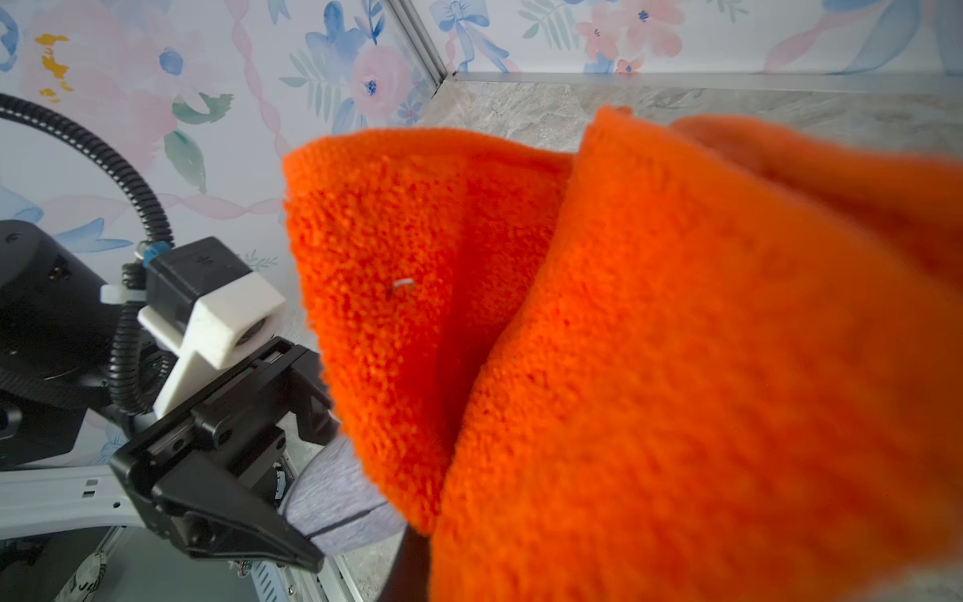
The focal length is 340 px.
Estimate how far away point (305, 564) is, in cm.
16.4
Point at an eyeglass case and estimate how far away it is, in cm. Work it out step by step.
Pixel: (338, 507)
Opposite edges: (307, 465), (362, 546)
Size in the image = sqrt((362 - 307)^2 + (546 - 465)^2) = 98 px
True size: about 4.5 cm
Depth = focal length * true size / size in the image = 340 * 4.5 / 98 = 15.6 cm
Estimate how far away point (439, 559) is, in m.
0.059
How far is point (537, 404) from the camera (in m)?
0.059
